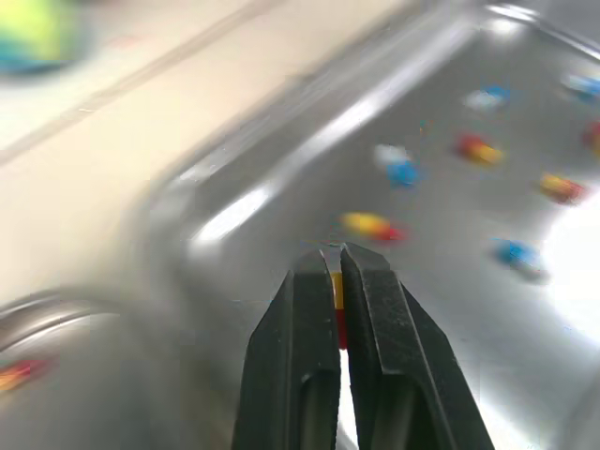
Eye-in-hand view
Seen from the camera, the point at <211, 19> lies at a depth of 25 centimeters.
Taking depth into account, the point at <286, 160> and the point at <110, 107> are 11 centimeters apart.
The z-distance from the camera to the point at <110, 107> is 21 centimeters.
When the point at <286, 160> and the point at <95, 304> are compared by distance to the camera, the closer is the point at <95, 304>.
